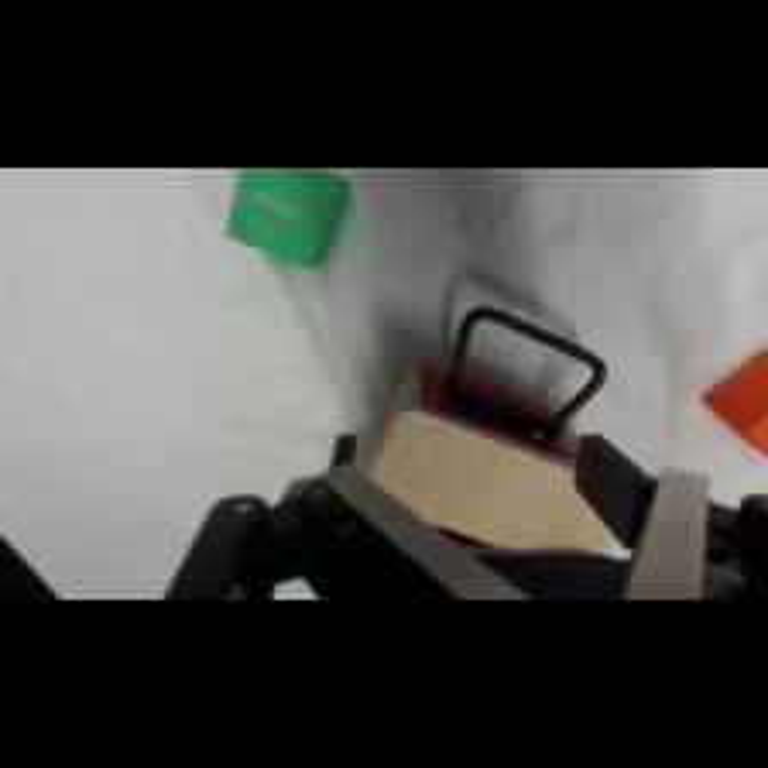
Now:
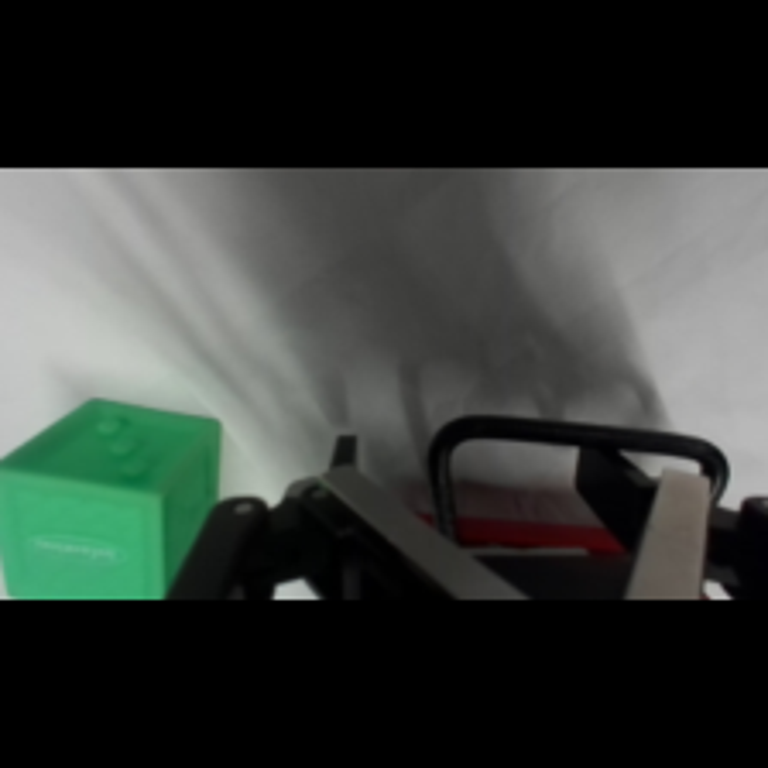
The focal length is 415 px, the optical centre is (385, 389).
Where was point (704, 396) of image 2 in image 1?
[635, 218]
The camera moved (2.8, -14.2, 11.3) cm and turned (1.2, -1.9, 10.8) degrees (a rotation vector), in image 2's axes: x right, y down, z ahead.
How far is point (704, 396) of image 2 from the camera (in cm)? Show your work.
Match in image 1: (635, 218)
Lens distortion: small
With the camera's turn undone = (635, 218) rotated by (-1.2, 1.9, -10.8) degrees = (615, 179)
Parallax in y = 179 - 396 = -217 px
Pixels from centre = 179 - 389 = -210 px
Depth = (focal length * move down - pixels from centre * move ahead) / parallax = (415 * (-14.2) - (-210) * 11.3) / (-217) = (-5893 - (-2373)) / (-217) = -3520 / (-217) = 16.2 cm
